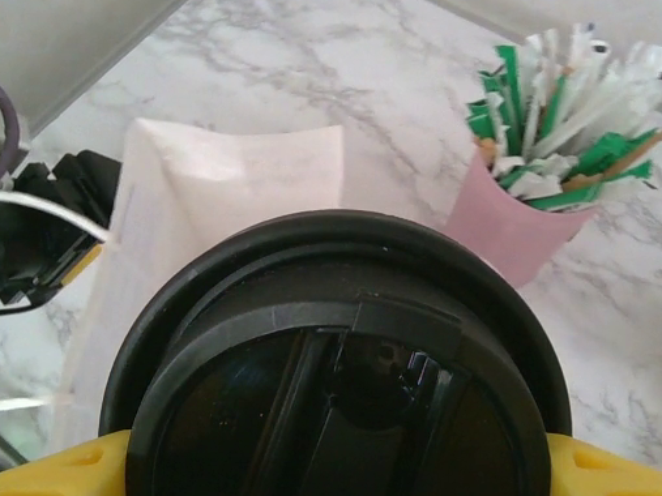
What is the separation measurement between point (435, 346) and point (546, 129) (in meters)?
0.354

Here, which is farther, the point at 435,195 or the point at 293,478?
the point at 435,195

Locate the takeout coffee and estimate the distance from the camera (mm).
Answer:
(346,434), 75 mm

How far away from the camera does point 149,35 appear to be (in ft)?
2.219

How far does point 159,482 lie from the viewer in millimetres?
77

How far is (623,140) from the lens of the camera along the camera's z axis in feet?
1.077

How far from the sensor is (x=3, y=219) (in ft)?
1.013

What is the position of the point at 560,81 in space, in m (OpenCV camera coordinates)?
(0.158, -0.114, 0.355)

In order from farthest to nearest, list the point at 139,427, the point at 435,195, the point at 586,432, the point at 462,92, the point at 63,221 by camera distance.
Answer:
1. the point at 462,92
2. the point at 435,195
3. the point at 586,432
4. the point at 63,221
5. the point at 139,427

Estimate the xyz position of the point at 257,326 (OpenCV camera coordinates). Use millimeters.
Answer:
(-10, 11, 72)

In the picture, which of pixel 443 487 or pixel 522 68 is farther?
pixel 522 68

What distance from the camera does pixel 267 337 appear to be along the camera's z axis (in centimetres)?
7.4

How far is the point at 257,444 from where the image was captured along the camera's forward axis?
7.7 cm

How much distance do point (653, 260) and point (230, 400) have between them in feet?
1.888

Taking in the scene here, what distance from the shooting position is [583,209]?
376 millimetres

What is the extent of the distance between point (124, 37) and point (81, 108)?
0.141 m

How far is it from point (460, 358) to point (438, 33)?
0.676m

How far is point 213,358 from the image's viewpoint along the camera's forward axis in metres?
0.074
